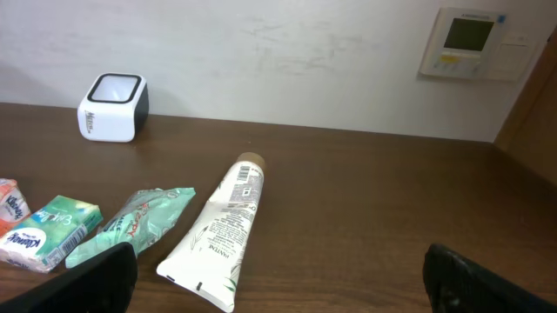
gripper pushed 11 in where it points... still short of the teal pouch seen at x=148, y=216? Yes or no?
No.
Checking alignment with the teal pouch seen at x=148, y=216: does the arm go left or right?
Left.
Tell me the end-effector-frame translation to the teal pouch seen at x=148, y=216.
Left by 5.2 in; down by 4.2 in; forward by 6.5 in.
